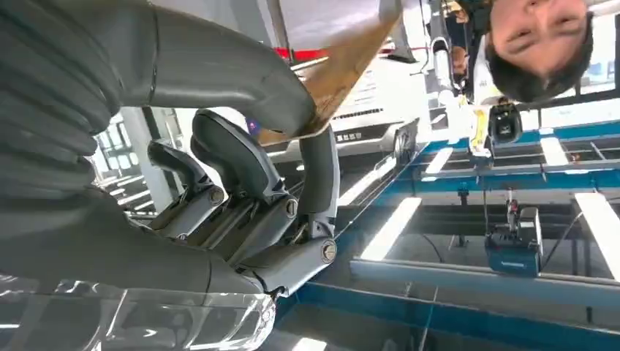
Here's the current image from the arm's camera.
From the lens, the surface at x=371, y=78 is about 6.15 meters away.
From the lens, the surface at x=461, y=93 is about 1.79 meters away.
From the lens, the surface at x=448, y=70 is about 1.76 meters away.
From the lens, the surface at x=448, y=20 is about 1.73 meters away.
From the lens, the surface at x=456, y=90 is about 1.79 meters away.
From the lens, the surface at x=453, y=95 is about 1.80 meters away.
